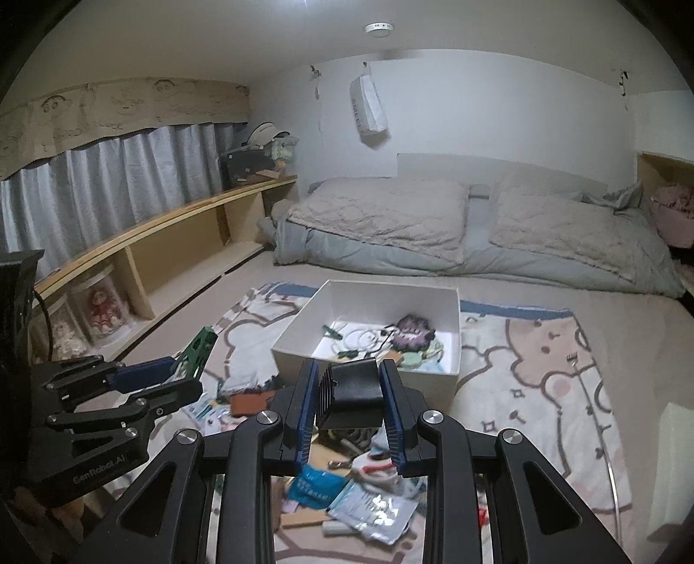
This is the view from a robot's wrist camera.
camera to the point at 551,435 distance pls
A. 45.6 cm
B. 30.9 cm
B

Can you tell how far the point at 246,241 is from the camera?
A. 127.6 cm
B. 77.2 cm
A

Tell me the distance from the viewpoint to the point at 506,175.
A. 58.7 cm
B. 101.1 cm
B

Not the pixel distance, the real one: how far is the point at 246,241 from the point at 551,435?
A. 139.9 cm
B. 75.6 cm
A

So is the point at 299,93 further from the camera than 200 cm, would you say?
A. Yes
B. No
B

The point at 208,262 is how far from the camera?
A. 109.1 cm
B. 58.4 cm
A

